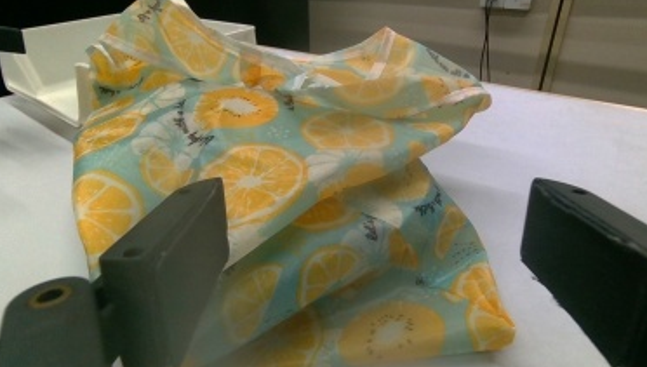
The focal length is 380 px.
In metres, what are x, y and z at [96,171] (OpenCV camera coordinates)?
(-0.104, -0.006, 0.177)

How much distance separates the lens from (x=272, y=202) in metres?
0.16

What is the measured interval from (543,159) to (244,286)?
0.27m

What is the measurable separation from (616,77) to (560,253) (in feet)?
5.10

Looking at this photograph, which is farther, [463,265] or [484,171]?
[484,171]

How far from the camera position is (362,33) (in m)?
1.65

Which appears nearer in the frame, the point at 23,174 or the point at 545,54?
the point at 23,174

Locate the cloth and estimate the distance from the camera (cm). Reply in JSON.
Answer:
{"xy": [320, 174], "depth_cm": 17.0}

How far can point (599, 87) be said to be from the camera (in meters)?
1.28

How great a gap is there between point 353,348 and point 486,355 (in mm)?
64

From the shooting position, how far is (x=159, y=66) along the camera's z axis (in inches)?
9.68

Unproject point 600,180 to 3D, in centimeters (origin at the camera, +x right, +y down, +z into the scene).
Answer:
(21.4, -0.3, 28.0)

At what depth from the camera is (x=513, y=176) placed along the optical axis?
29.3 centimetres

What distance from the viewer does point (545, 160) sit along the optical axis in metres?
0.31

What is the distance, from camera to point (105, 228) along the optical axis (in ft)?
0.50

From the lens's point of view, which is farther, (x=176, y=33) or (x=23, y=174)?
(x=23, y=174)

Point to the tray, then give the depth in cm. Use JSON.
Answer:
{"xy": [46, 61], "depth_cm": 53.8}

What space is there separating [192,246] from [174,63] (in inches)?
7.83

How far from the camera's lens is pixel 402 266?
199mm
